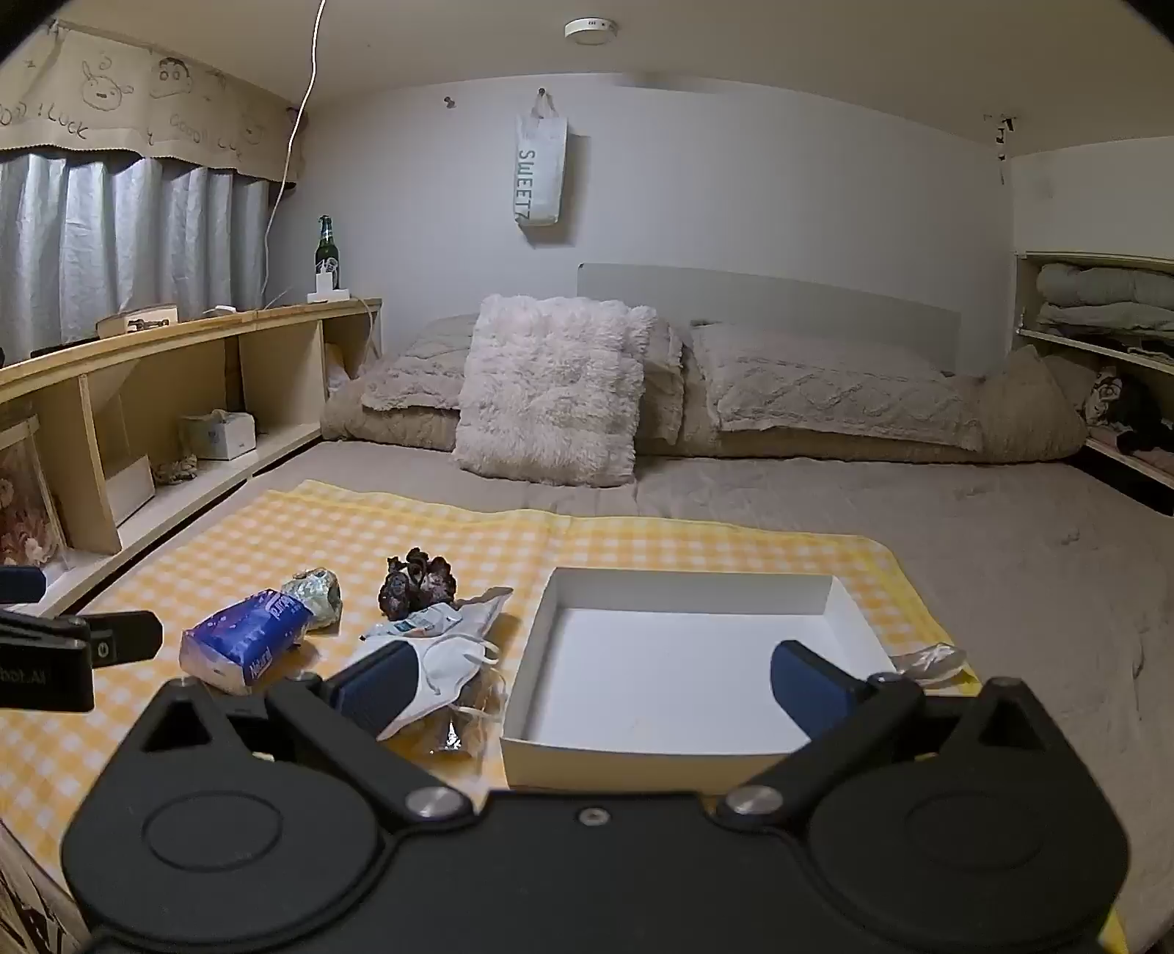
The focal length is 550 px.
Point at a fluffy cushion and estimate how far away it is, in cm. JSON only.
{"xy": [552, 389], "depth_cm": 97.1}
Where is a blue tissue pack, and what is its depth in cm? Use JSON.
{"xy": [226, 650], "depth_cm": 37.6}
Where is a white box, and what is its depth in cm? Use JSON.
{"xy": [218, 435], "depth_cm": 87.5}
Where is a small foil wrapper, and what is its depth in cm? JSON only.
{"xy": [315, 588], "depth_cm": 51.9}
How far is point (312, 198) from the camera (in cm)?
125.0
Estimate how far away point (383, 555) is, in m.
0.697
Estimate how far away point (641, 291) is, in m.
1.371
